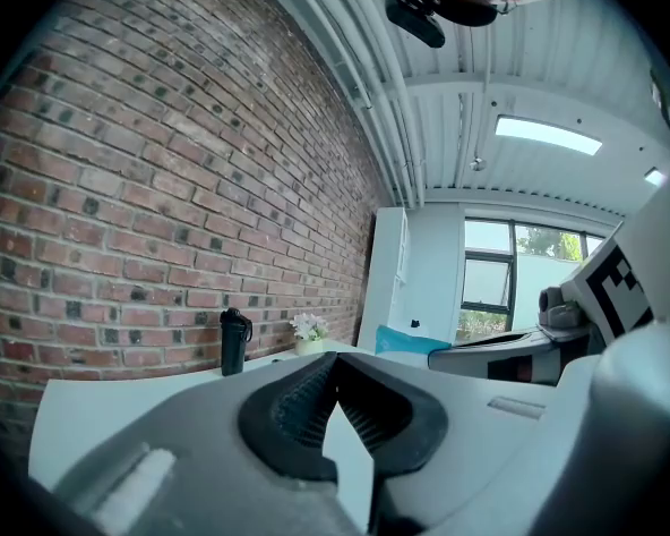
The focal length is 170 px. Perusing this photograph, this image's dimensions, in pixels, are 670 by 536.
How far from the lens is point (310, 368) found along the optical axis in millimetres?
81

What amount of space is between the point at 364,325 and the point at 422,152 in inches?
84.55

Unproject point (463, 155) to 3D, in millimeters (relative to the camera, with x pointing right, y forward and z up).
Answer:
(1567, 1583, 1375)

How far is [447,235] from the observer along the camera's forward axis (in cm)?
230.0

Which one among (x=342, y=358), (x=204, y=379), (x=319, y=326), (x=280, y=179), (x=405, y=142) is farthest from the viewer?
(x=405, y=142)

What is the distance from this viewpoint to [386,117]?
1089 mm

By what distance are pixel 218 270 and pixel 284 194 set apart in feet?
1.32

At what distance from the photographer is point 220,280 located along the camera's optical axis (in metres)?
0.48

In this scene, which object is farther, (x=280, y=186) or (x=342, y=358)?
(x=280, y=186)

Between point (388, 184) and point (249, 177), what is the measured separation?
80.96 inches

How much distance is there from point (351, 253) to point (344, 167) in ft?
2.05

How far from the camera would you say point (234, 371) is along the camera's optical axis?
422 millimetres

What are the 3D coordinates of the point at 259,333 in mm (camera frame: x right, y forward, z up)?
(-302, 624, -263)

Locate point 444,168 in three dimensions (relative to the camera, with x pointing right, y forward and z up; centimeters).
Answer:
(151.9, 195.8, 139.2)

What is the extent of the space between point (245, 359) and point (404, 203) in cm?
272.4

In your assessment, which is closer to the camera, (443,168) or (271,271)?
(271,271)

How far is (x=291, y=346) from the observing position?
2.605 feet

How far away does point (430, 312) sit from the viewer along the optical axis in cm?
221.3

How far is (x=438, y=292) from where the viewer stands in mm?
2219

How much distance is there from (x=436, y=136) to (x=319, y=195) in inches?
69.58

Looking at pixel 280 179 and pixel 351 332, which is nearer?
pixel 280 179

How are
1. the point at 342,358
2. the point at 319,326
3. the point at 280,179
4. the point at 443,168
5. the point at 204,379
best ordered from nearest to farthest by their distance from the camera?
1. the point at 342,358
2. the point at 204,379
3. the point at 280,179
4. the point at 319,326
5. the point at 443,168

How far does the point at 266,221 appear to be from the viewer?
611 millimetres
